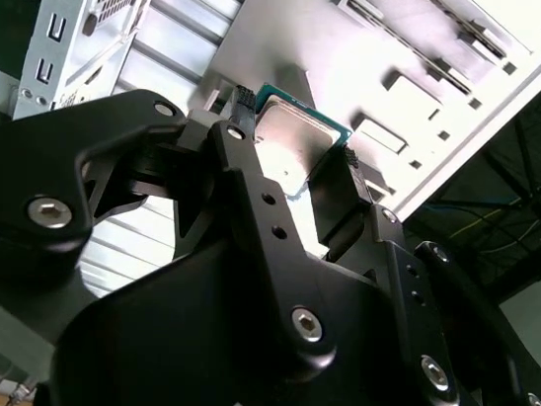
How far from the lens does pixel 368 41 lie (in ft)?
1.108

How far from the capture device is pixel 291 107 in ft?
0.468

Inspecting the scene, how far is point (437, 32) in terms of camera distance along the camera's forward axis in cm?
33.5

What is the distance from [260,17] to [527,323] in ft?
4.611

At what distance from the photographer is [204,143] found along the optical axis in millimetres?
114

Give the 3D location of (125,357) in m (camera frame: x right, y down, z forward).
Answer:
(-0.021, 0.022, 0.055)

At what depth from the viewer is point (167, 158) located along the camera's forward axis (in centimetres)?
10.7

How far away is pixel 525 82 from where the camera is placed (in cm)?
37.3

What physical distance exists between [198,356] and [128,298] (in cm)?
1.5

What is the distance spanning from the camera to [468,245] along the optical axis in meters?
1.602

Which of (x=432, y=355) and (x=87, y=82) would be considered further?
(x=87, y=82)

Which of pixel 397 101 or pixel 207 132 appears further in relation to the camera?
pixel 397 101

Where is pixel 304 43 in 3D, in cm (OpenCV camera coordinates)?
(2.9, -13.6, 33.7)

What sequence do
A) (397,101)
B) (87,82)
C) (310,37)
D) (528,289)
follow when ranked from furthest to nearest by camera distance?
(528,289), (397,101), (310,37), (87,82)

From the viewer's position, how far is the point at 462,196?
1458mm

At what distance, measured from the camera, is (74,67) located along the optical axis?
0.640 feet

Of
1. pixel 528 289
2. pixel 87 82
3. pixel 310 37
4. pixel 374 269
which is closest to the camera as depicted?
pixel 374 269

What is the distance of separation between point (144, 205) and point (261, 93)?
1.078 ft

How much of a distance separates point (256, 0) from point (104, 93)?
0.156 m

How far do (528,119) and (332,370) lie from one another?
151.8 cm

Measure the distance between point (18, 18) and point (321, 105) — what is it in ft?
0.845

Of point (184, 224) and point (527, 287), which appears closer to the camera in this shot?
point (184, 224)

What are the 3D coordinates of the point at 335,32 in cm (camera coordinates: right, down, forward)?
(5.4, -14.3, 33.2)
